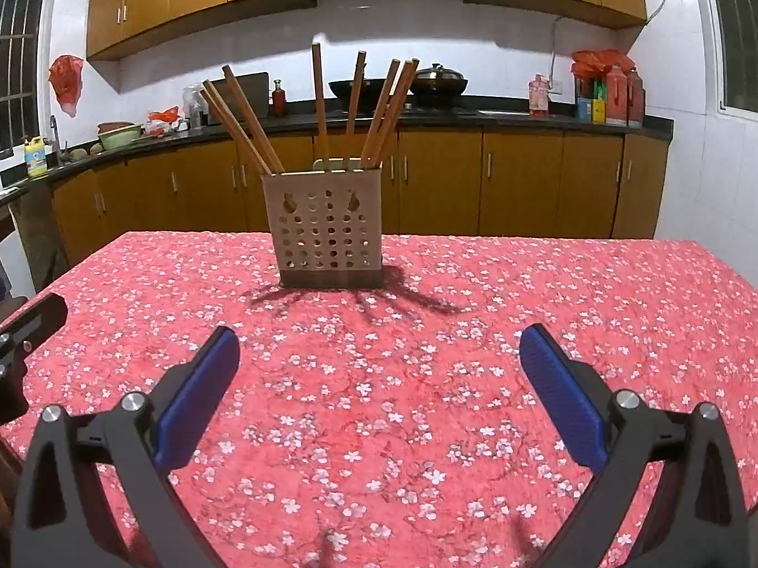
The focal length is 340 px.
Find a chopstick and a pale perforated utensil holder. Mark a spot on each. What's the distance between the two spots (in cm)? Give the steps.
Chopstick: at (260, 139), depth ≈ 32.3 cm
Pale perforated utensil holder: at (325, 217), depth ≈ 36.9 cm
Offset across the image ≈ 10.0 cm
Depth offset = 36.9 - 32.3 = 4.6 cm
Straight-line distance = sqrt(offset across the image^2 + depth offset^2) = sqrt(10.0^2 + 4.6^2) = 11.0 cm
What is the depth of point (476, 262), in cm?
45.5
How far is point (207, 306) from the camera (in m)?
0.363
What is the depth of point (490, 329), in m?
0.318
